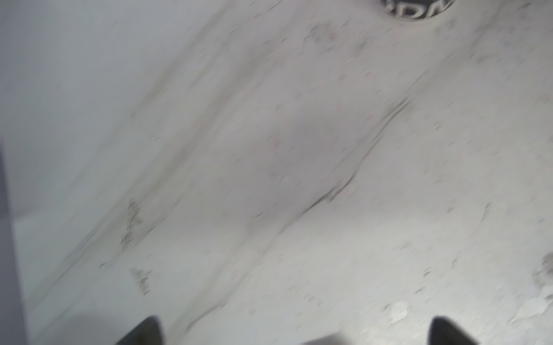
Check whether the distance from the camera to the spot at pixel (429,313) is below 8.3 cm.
Nope
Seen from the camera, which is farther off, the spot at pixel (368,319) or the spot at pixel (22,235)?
The spot at pixel (22,235)
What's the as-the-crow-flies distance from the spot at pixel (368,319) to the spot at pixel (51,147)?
38 cm
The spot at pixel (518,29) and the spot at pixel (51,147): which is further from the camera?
The spot at pixel (51,147)
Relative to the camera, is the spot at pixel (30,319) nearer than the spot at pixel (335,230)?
Nope
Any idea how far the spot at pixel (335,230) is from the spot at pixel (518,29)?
19 cm
